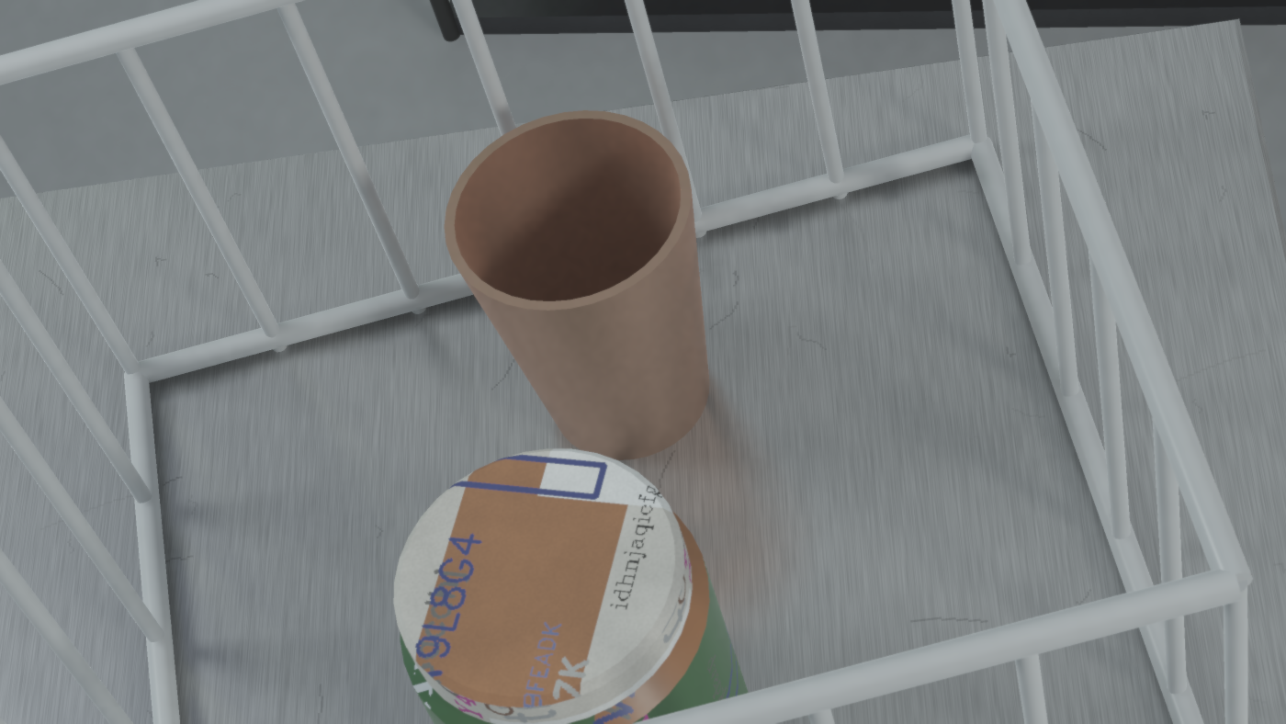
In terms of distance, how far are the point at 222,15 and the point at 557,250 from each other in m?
0.128

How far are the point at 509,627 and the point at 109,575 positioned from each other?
15.5 cm

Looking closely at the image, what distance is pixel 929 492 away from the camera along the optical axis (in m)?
0.765

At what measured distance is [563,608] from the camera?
2.116 feet

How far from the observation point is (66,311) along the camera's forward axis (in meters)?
0.869

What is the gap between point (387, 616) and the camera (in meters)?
0.776

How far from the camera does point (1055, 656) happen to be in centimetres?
72.6

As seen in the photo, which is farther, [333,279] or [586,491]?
[333,279]

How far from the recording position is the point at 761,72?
172.7cm

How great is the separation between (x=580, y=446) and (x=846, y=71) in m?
0.958

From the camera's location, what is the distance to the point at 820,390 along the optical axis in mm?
793

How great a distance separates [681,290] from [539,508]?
0.326 ft

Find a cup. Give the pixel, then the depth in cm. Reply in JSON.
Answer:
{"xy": [580, 240], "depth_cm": 78.6}

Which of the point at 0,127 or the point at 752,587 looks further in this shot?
the point at 0,127

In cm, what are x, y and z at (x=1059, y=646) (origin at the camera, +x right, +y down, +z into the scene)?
(9.0, 6.2, 56.0)

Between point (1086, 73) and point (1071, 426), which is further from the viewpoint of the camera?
point (1086, 73)

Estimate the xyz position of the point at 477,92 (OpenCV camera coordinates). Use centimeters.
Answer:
(-11.3, -18.4, 176.5)

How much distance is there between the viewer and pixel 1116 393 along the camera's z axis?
67.5 cm
